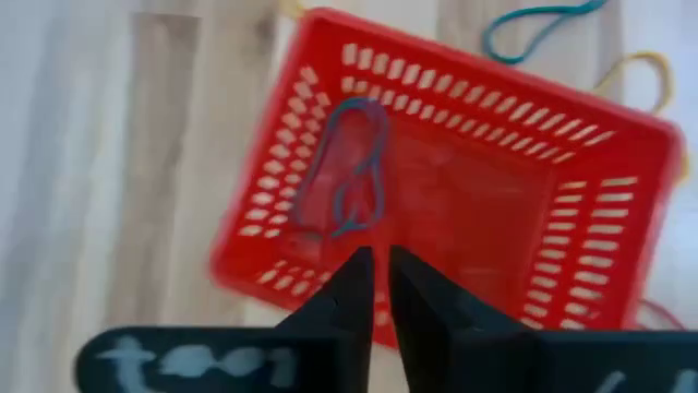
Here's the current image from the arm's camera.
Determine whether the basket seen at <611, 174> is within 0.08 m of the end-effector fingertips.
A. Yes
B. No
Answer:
B
